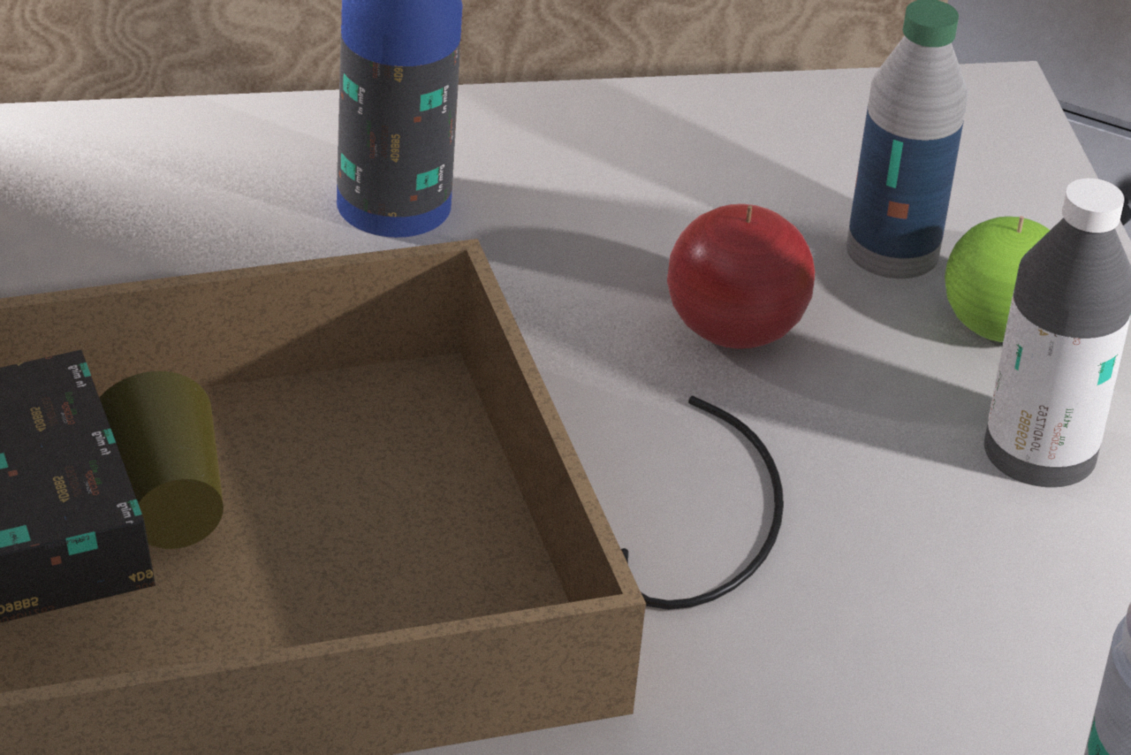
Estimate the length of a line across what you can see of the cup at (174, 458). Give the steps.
Physical size ≈ 9.3 cm
Edges: (145, 372), (201, 539)
Apparent size = √((201 − 145)² + (539 − 372)²) = 176 px
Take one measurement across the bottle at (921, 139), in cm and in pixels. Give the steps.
Physical size ≈ 5.5 cm
Edges: (864, 130), (959, 146)
Apparent size = √((959 − 864)² + (146 − 130)²) = 96 px
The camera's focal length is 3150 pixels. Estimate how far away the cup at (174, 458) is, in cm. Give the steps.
Distance from the camera = focal length × physical size / apparent size = 3150 × 9.3 / 176 = 166.4 cm
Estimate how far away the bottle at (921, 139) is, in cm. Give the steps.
Distance from the camera = focal length × physical size / apparent size = 3150 × 5.5 / 96 = 180.5 cm
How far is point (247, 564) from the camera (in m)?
1.62
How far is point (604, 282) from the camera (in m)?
1.83
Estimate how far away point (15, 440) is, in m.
1.55
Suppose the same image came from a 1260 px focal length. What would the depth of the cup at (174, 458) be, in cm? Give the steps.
Distance from the camera = focal length × physical size / apparent size = 1260 × 9.3 / 176 = 66.6 cm
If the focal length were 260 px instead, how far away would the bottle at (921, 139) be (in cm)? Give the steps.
Distance from the camera = focal length × physical size / apparent size = 260 × 5.5 / 96 = 14.9 cm
